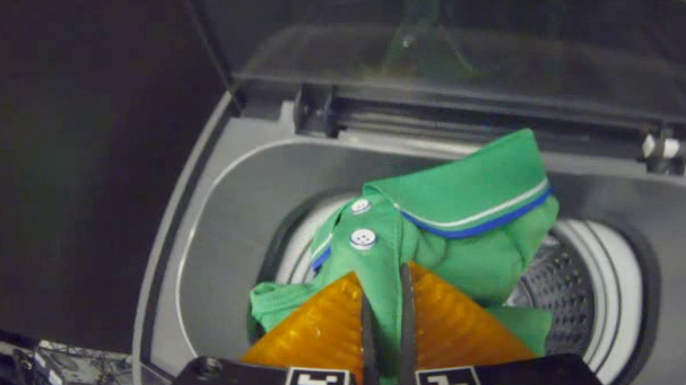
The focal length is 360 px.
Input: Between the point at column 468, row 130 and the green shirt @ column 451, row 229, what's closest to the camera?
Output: the green shirt @ column 451, row 229
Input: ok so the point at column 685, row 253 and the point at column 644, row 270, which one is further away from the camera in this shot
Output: the point at column 644, row 270
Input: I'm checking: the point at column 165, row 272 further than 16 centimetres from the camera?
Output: yes
